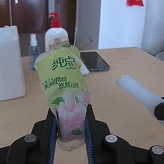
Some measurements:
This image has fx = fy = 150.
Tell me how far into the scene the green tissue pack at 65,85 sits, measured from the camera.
around 11 cm

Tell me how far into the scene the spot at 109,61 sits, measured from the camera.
around 63 cm

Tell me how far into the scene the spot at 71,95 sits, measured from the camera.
around 11 cm

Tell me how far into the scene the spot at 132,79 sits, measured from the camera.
around 17 cm

